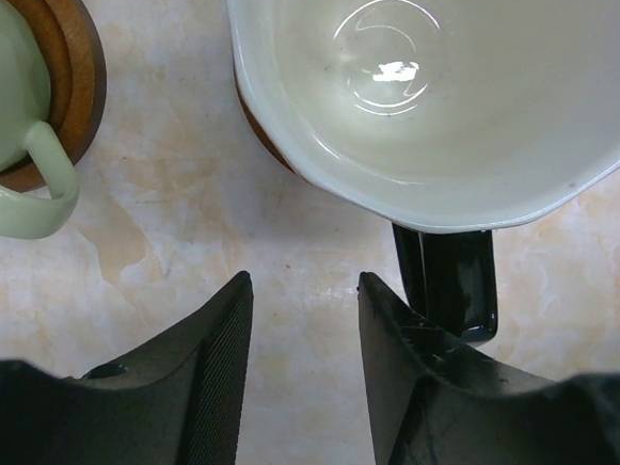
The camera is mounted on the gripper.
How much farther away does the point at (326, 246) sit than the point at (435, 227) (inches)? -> 5.2 inches behind.
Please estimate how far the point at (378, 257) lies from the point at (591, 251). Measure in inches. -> The distance is about 3.8 inches.
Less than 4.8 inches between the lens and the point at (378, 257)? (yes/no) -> no
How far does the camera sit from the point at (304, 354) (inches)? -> Around 8.9 inches.
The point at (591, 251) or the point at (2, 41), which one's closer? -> The point at (2, 41), it seems.
